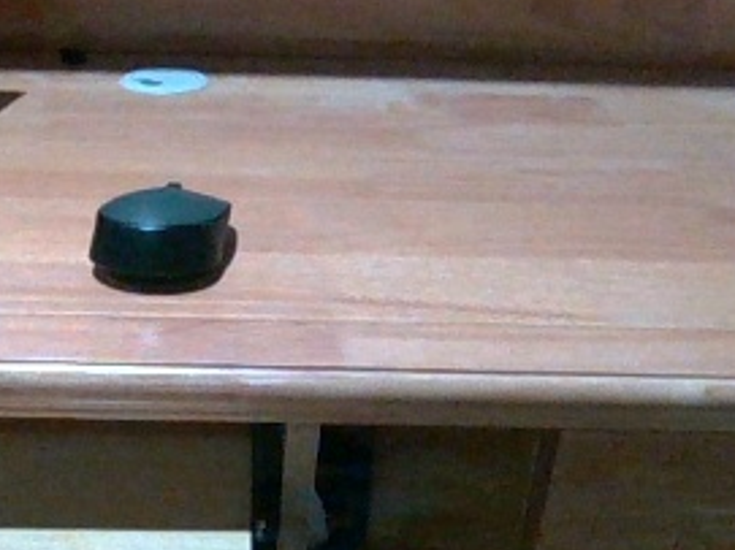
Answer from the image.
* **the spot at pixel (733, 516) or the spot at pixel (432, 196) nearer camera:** the spot at pixel (733, 516)
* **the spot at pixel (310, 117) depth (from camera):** 727 mm
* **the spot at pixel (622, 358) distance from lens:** 439 mm
